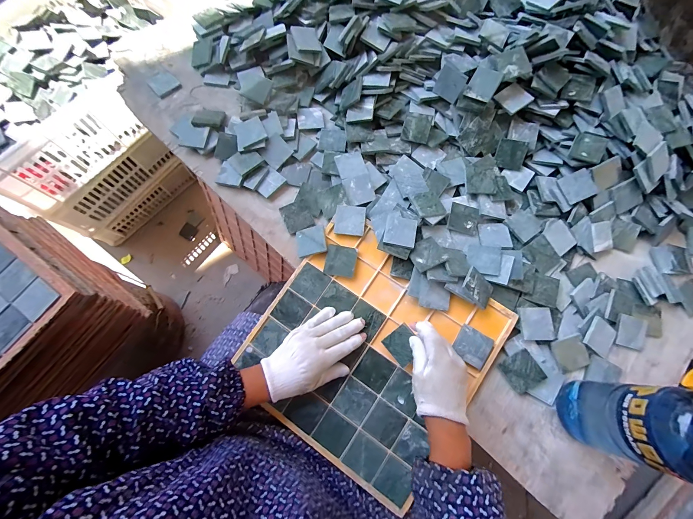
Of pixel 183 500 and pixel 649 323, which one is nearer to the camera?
pixel 183 500

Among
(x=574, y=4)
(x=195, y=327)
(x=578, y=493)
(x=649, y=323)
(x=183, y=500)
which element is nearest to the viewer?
(x=183, y=500)

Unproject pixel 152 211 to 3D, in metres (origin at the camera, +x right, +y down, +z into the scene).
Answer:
(-0.608, -0.150, 0.921)

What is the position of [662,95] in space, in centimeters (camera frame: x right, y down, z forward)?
(55.6, -28.9, 51.7)

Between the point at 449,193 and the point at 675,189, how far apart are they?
1.215 feet

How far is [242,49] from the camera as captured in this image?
1.791 ft

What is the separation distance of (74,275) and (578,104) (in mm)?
893

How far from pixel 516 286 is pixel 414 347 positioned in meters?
0.20

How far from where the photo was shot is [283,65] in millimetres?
552

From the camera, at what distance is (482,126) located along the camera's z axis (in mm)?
522

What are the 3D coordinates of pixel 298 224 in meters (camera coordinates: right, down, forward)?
(-0.082, -0.060, 0.505)

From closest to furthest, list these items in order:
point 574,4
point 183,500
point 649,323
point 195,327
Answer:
point 183,500, point 649,323, point 574,4, point 195,327

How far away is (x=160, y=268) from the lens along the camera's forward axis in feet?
3.04

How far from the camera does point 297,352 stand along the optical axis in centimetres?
40.6

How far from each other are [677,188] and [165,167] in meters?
1.15

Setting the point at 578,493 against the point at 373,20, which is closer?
the point at 578,493

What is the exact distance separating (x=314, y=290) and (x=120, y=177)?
634mm

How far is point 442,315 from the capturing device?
1.493ft

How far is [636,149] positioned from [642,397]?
0.40 metres

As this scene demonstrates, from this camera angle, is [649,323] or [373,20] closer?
[649,323]

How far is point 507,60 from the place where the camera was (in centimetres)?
49.5

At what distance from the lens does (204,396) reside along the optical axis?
0.35 m

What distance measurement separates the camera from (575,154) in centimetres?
50.2
